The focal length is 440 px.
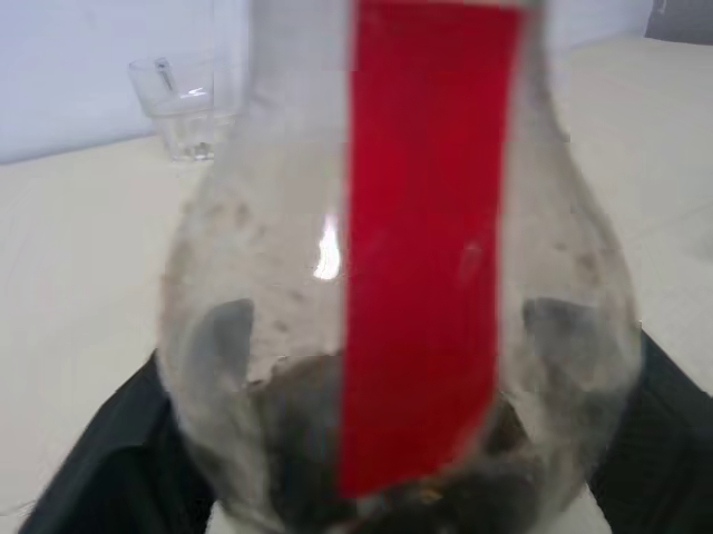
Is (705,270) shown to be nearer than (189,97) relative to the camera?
Yes

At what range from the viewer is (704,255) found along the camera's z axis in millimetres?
226

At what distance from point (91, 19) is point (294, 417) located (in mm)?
469

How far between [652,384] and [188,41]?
484mm

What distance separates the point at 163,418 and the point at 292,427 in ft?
0.067

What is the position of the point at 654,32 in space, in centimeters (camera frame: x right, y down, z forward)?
(50.7, -40.4, 72.8)

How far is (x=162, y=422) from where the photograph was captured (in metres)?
0.066

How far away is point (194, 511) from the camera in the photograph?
0.071 meters

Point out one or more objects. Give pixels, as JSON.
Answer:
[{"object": "little dark drink", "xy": [293, 435]}, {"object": "red label", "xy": [429, 221]}]

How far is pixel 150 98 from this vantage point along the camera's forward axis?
36.2cm

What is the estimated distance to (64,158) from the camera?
41.1 cm

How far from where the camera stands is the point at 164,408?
2.62 inches

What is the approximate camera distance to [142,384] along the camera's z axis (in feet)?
0.230

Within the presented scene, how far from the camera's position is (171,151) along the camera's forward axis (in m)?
0.390

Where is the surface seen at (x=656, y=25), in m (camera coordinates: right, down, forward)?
(0.507, -0.415, 0.723)
